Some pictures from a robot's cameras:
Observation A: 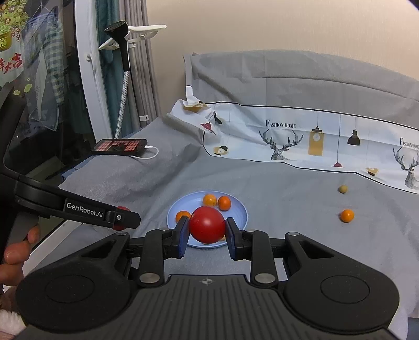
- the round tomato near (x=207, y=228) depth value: 4.9 inches
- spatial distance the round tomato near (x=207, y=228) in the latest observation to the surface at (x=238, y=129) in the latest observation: 28.7 inches
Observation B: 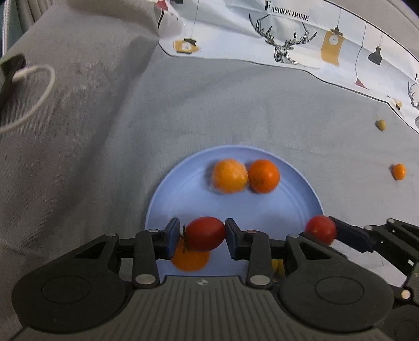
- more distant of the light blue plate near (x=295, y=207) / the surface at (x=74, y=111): the light blue plate near (x=295, y=207)
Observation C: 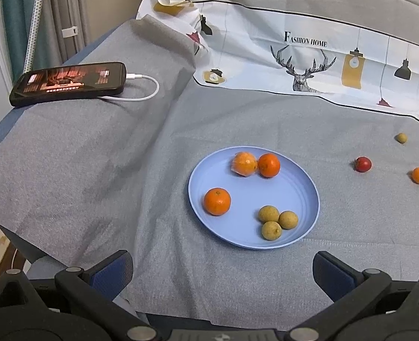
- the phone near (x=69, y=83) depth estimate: 12.5 inches
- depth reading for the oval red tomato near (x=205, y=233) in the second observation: 5.3 inches
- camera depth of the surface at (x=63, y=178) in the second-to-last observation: 5.5 inches
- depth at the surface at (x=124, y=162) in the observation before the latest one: 9.0 inches
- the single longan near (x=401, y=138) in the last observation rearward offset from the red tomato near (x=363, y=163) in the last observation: 3.0 inches
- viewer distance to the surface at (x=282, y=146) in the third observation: 20.3 inches
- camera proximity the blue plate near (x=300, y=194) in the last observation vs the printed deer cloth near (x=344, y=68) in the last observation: the blue plate
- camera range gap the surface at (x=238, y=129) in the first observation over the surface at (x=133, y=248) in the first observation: 28.3 inches
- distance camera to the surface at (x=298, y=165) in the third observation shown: 17.3 inches
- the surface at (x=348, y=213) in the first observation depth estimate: 16.2 inches
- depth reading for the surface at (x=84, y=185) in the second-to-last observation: 7.1 inches
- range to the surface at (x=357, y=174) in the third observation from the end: 21.3 inches
